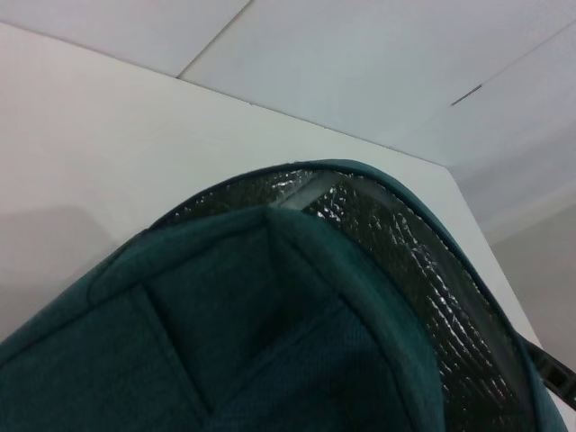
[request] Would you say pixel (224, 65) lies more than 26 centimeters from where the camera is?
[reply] yep
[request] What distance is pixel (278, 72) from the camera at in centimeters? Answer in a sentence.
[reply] The camera is 52.7 centimeters from pixel (278, 72).
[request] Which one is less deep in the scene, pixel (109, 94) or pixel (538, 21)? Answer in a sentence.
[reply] Pixel (109, 94) is closer.
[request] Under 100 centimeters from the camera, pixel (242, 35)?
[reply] yep
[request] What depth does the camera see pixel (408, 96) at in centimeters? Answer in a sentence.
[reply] That's 65.5 centimeters.
